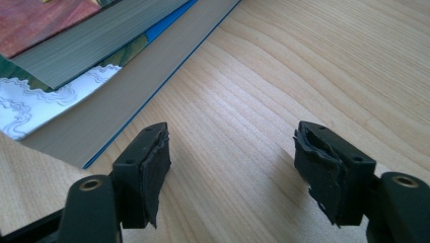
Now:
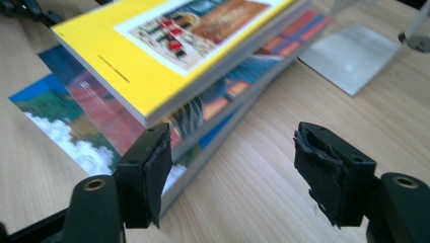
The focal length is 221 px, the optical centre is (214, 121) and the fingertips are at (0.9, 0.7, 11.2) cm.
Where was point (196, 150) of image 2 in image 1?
[138, 42]
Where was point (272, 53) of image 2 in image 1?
out of view
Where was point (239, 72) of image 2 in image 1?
out of view
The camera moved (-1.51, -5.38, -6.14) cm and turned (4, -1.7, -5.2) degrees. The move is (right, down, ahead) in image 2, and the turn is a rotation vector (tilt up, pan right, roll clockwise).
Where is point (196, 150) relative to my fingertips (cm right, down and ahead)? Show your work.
Match in image 1: (138, 42)
Lens distortion: small
Without the rotation = (138, 42) rotated by (-4, 1.7, 5.2) degrees = (153, 54)
Parallax in y = 54 - 150 = -96 px
Pixels from centre = 54 - 121 = -67 px
Depth = (focal length * move down - pixels from centre * move ahead) / parallax = (221 * (-5.38) - (-67) * (-6.14)) / (-96) = (-1188.98 - 411.38) / (-96) = -1600.36 / (-96) = 16.7 cm
Right of the camera = (x - centre x) * depth / focal length = (196 - 214) * 16.7 / 221 = -1.4 cm
Down from the camera = (y - centre y) * depth / focal length = (150 - 121) * 16.7 / 221 = 2.2 cm
From the fingertips = (right, down, depth) - fingertips = (-1.4, 2.2, 16.7) - (0.9, 0.7, 11.2) = (-2.3, 1.5, 5.5) cm
Between the fingers? no
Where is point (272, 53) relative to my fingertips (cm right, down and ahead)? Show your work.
Match in image 1: out of view, so can't triangulate
Estimated depth ≈ 20.0 cm
Right of the camera = (x - centre x) * depth / focal length = (272 - 214) * 20.0 / 221 = 5.2 cm
Down from the camera = (y - centre y) * depth / focal length = (53 - 121) * 20.0 / 221 = -6.2 cm
From the fingertips = (right, down, depth) - fingertips = (5.2, -6.2, 20.0) - (0.9, 0.7, 11.2) = (4.3, -6.9, 8.8) cm
Between the fingers? no
